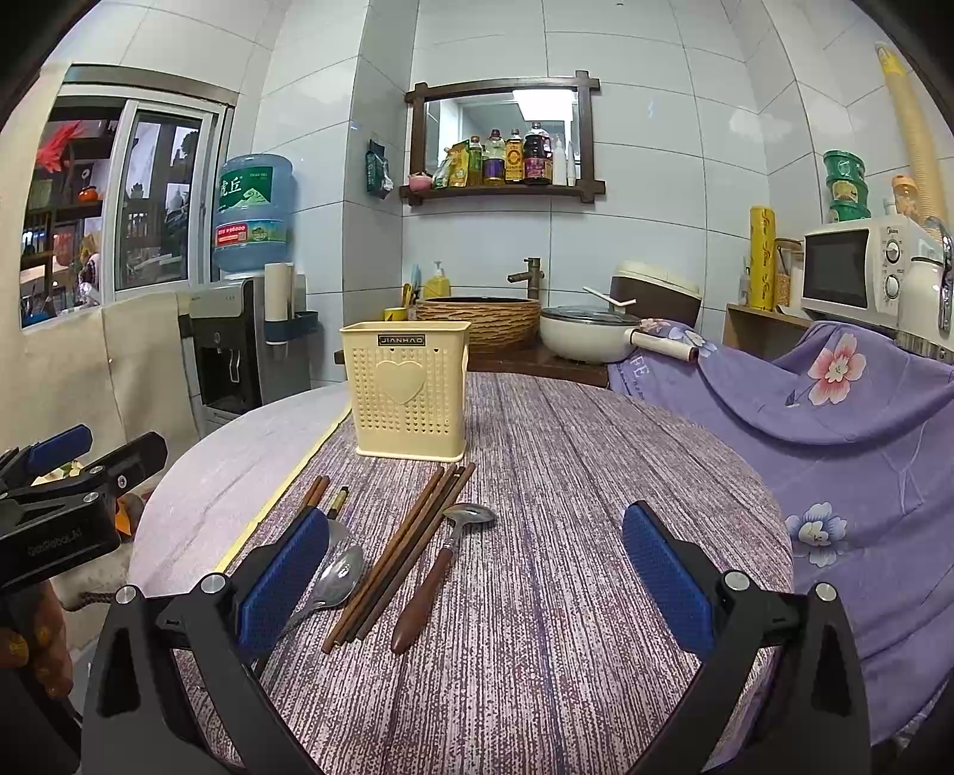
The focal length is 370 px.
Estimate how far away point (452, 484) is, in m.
0.375
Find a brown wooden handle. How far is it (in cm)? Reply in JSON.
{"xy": [415, 614], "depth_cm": 20.4}
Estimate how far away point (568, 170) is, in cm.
106.7
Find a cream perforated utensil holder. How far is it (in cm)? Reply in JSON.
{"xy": [405, 367], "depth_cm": 39.0}
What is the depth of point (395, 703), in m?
0.145
